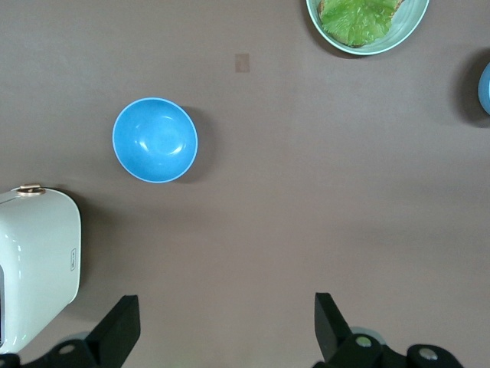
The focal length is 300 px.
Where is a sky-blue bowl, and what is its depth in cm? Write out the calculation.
Pixel: (154, 132)
Endpoints: (112, 140), (197, 140)
Span in the image = 197 - 112 = 85 px
True span ~ 13.1 cm
Distance from the camera = focal length * true span / span in the image = 300 * 13.1 / 85 = 46.2 cm
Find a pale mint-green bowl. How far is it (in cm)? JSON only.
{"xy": [410, 11], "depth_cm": 47.0}
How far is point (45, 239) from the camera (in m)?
0.447
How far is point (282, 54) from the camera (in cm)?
49.6
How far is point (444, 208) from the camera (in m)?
0.560
